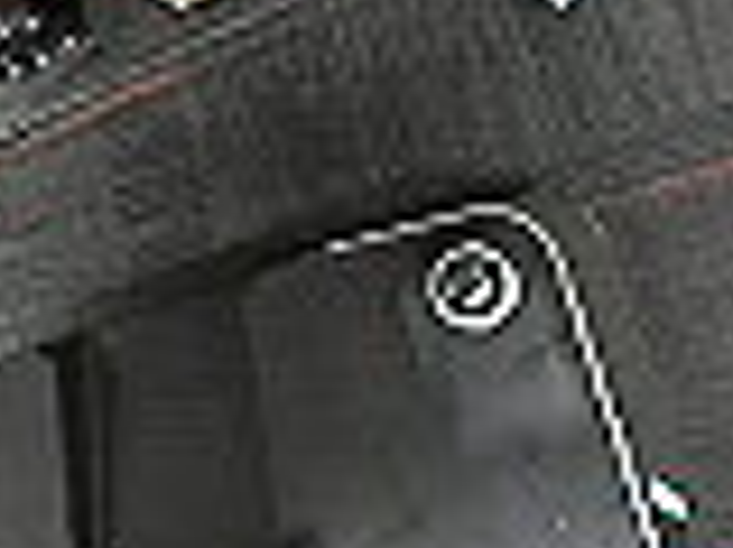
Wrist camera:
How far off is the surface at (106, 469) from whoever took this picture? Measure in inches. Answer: 26.3 in
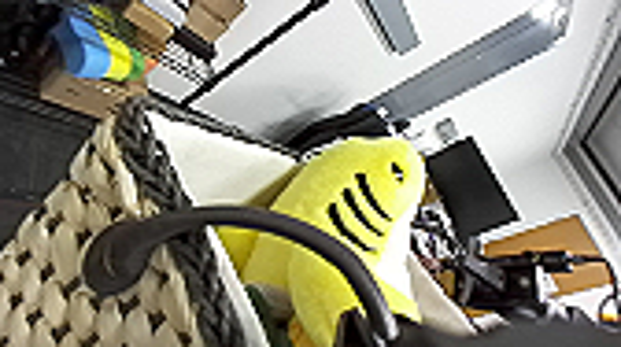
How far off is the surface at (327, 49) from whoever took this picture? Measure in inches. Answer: 62.9 in
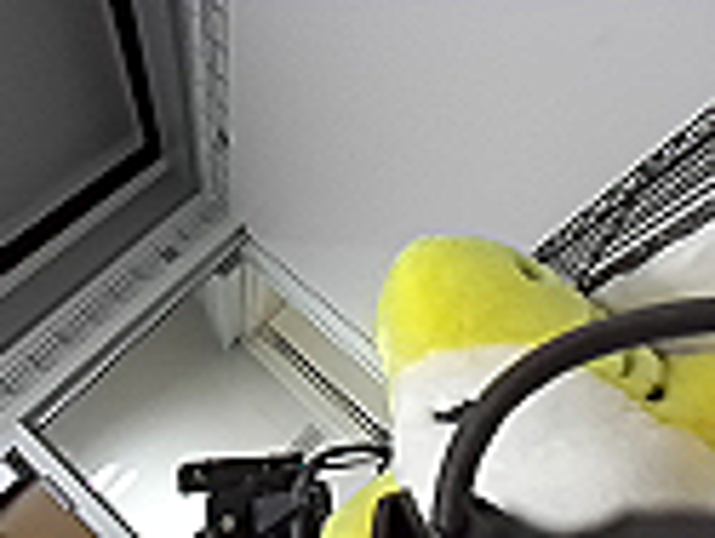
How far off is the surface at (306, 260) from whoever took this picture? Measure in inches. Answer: 63.5 in
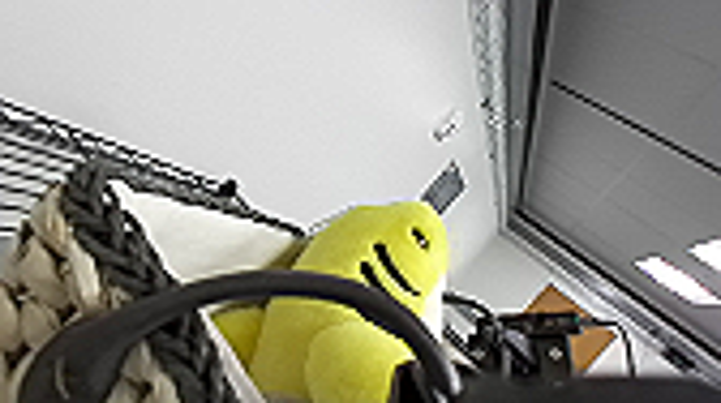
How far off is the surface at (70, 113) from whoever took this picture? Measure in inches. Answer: 21.8 in
